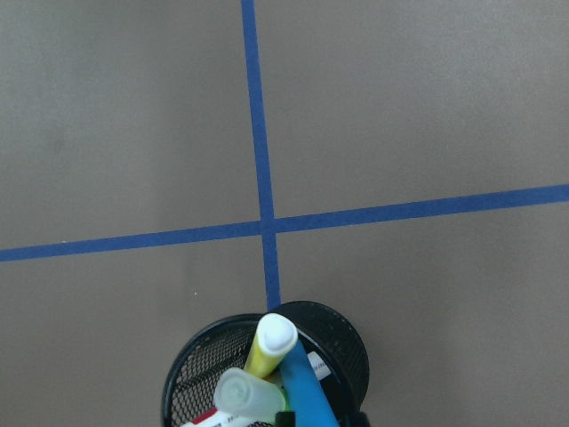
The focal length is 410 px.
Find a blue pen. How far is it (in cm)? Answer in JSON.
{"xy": [307, 398], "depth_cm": 15.5}
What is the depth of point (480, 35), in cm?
25.7
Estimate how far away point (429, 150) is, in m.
0.26
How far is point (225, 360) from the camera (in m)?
0.23
